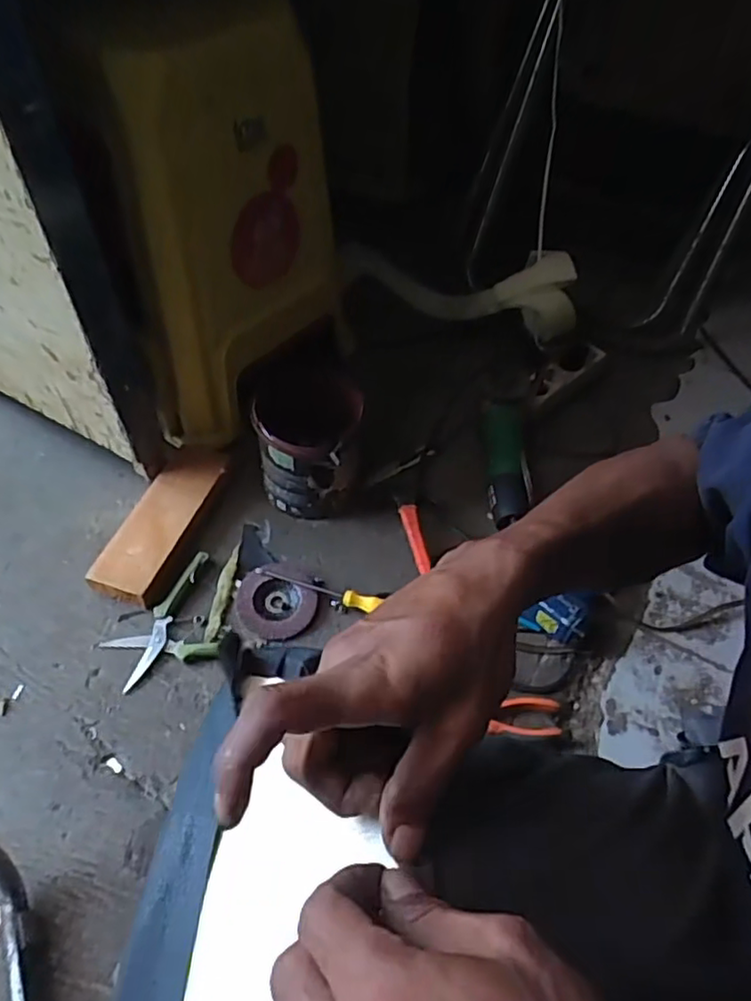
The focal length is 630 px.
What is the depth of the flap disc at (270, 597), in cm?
78.7
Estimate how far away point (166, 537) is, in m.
0.806
